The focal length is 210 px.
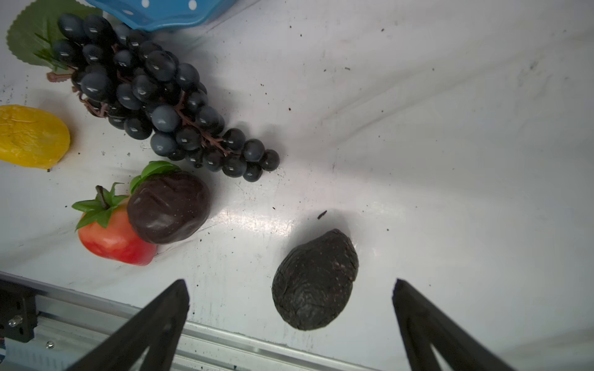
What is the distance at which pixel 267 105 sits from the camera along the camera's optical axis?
0.187m

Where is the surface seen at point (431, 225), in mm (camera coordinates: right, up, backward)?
(127, -40, -185)

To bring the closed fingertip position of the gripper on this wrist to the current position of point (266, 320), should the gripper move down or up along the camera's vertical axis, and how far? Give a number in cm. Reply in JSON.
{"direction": "down", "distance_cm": 9.2}

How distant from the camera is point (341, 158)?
0.186m

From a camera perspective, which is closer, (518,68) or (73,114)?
(518,68)

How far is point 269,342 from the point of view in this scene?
0.745 ft

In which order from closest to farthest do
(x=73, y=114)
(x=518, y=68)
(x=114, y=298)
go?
1. (x=518, y=68)
2. (x=73, y=114)
3. (x=114, y=298)

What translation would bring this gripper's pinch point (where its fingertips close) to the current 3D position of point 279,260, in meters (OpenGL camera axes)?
(-0.011, -0.027, -0.115)

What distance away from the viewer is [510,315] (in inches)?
7.43

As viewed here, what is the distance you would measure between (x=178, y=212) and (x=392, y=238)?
0.185 metres

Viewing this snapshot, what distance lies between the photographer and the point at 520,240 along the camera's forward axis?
17.8 cm

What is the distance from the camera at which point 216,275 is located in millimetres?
222

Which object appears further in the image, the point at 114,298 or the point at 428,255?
the point at 114,298

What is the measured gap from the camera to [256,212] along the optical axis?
0.205 metres

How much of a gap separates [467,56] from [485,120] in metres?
0.049

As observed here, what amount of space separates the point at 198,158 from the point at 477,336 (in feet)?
0.977

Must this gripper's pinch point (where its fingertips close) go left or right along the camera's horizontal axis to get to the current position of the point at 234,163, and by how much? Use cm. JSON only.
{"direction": "left", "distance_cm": 4.6}

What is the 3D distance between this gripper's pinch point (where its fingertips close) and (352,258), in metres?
0.085

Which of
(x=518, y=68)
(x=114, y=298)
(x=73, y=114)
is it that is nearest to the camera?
(x=518, y=68)

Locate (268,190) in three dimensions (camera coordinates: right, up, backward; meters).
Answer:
(-0.021, -0.011, -0.200)

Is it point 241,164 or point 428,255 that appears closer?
point 241,164

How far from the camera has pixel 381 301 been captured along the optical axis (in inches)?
7.98

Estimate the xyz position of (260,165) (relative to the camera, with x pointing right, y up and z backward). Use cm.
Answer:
(-2.6, 1.0, -18.0)

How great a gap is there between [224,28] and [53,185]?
0.252 metres

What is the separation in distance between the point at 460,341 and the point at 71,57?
11.05 inches

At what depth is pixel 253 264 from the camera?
215mm

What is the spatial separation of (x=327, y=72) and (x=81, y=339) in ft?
1.357
